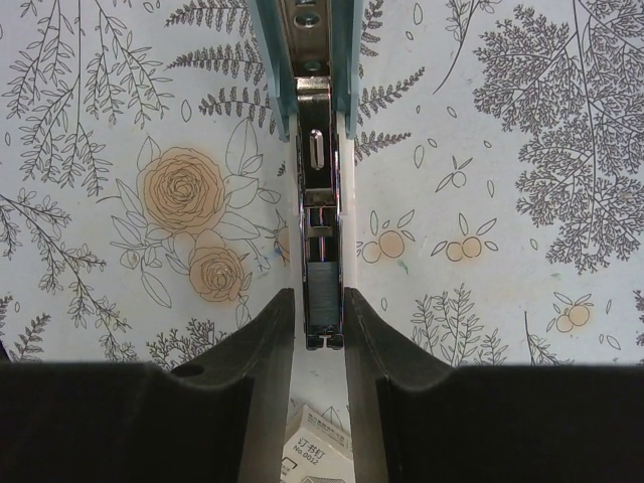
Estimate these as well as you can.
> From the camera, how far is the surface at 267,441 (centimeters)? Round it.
8 cm.
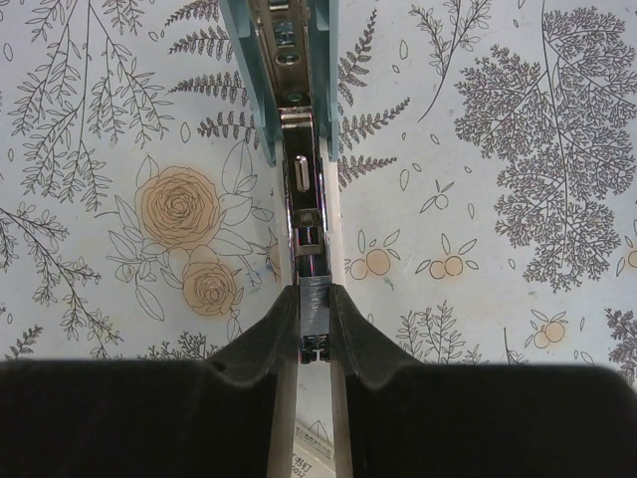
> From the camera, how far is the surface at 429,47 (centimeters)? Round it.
18 cm.
